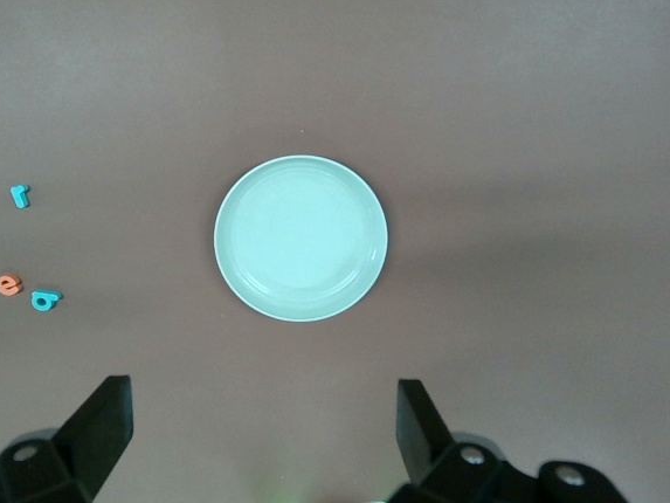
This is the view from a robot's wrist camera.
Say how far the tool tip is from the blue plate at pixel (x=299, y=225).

~37.4 cm

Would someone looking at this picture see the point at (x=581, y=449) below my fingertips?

yes

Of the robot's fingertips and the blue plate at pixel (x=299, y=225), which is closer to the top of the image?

the blue plate at pixel (x=299, y=225)

